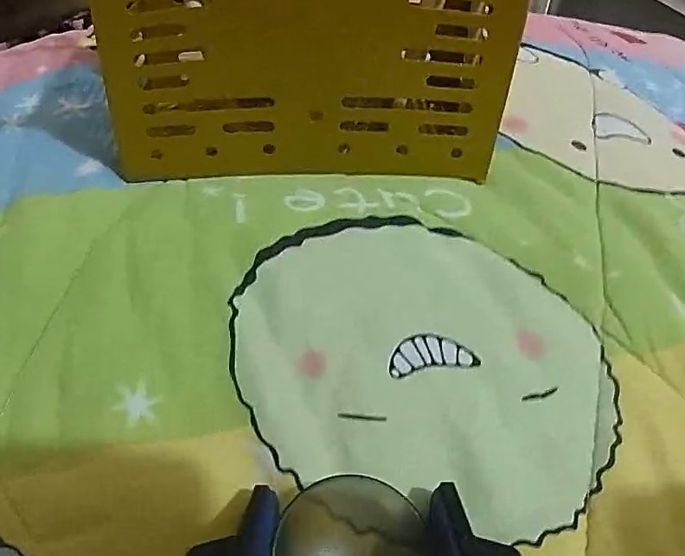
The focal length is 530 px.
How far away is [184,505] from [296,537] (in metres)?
0.029

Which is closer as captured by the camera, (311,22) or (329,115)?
(311,22)

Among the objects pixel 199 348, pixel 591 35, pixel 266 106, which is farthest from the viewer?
pixel 591 35

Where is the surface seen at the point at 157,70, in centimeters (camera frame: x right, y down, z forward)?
(-6.5, -7.7, 17.5)

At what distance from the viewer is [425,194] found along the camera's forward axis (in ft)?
0.665

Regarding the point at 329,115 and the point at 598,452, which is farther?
the point at 329,115

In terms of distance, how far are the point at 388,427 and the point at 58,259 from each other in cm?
12.6

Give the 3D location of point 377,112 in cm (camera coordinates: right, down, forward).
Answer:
(1.3, -6.3, 19.6)

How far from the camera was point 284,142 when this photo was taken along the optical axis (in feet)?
0.662

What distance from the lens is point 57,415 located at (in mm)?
128

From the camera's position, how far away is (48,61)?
0.271 metres

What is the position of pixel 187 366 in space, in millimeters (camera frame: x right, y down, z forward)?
(-42, 23, 141)

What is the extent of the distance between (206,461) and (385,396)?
4.9cm

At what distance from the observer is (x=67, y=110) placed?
237 mm

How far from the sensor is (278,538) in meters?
0.107

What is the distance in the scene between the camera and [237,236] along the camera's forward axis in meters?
0.176

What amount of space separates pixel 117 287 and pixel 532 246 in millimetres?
143

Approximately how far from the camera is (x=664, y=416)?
13.9 cm

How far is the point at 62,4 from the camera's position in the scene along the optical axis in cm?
81.9

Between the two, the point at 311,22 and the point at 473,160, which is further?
the point at 473,160

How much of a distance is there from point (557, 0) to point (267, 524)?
5.304 ft

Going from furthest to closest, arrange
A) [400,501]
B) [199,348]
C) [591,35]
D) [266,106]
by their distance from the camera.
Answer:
[591,35], [266,106], [199,348], [400,501]

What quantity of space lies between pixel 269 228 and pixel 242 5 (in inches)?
3.08
